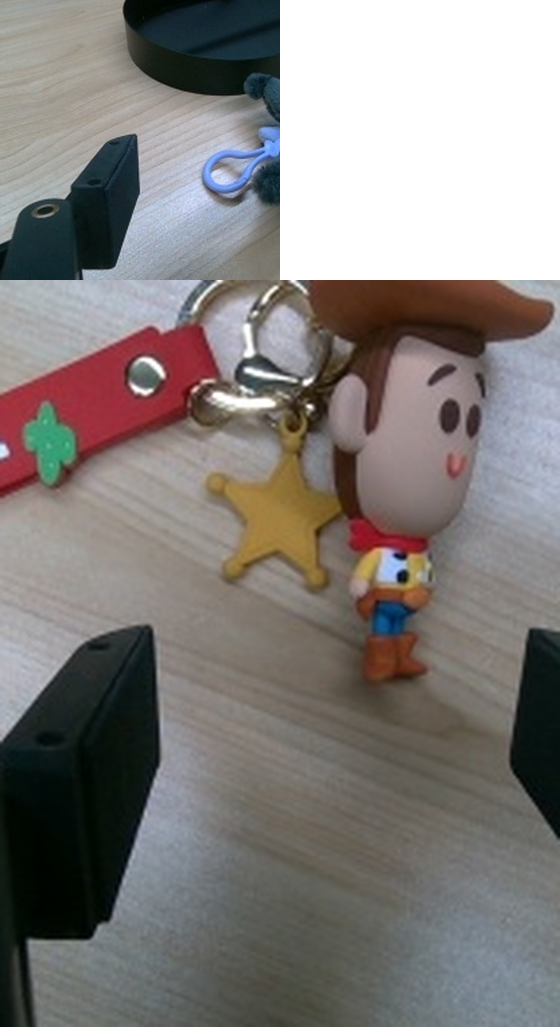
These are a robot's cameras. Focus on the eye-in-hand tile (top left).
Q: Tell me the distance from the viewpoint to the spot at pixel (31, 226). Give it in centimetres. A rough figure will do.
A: 7
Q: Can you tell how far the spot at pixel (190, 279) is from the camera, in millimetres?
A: 127
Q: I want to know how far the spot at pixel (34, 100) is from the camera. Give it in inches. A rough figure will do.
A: 9
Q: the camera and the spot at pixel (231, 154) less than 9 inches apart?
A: yes
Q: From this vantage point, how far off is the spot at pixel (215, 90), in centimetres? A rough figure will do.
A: 20
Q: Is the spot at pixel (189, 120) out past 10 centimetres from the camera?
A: yes
